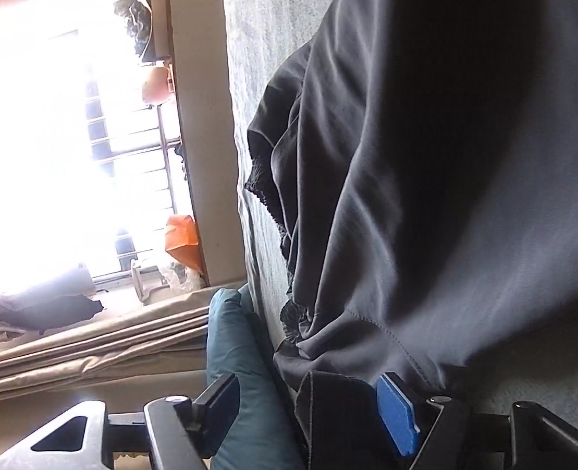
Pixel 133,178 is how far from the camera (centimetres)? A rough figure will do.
215 cm
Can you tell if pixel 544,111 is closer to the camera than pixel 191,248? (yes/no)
Yes
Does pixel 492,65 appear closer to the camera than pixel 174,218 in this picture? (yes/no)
Yes
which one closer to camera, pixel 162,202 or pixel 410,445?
Pixel 410,445
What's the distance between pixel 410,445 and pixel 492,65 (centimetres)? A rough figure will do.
11 cm
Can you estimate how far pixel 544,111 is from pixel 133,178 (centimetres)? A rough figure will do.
230 cm
